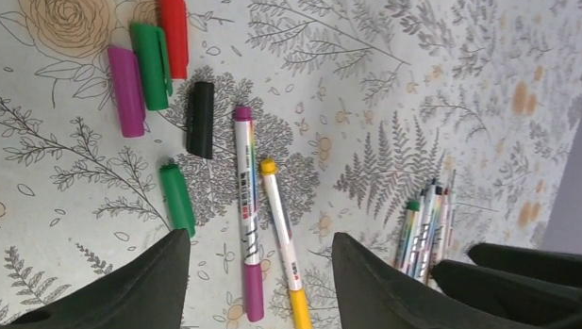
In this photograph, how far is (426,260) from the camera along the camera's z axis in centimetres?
41.5

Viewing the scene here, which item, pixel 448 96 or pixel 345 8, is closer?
pixel 345 8

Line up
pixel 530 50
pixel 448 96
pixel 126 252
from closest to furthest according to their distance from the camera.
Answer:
pixel 126 252, pixel 448 96, pixel 530 50

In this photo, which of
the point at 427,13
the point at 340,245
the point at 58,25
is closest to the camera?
the point at 340,245

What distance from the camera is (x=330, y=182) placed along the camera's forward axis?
30.6cm

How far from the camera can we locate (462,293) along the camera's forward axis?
0.729ft

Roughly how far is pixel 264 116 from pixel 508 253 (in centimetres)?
17.4

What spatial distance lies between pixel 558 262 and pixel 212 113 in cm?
21.3

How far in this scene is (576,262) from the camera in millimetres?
229

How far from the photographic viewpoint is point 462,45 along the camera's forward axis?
39.8cm

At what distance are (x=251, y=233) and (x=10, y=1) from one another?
0.548 ft

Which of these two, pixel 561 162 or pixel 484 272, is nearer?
pixel 484 272

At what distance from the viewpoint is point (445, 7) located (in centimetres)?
36.8

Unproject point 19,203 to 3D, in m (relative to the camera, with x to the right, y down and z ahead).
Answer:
(-0.121, 0.017, 0.172)

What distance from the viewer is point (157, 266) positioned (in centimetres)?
10.2

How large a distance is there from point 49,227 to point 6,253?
0.020m

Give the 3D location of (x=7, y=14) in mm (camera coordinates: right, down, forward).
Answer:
(-116, -61, 161)

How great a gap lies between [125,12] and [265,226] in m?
0.152

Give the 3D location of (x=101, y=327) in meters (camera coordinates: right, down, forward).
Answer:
(-0.032, 0.028, 0.066)

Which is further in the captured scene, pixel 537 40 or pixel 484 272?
pixel 537 40

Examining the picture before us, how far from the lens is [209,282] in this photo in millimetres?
248

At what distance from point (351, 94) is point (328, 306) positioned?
17.1 centimetres

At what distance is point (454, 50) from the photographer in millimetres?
389
